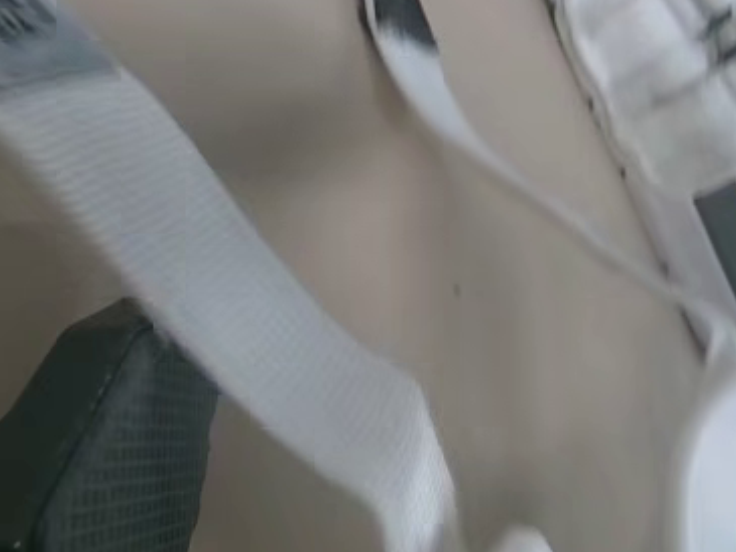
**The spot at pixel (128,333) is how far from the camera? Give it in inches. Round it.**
3

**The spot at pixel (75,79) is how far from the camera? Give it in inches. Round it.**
3

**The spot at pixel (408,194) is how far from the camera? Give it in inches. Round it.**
7

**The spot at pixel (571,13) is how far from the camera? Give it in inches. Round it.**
11

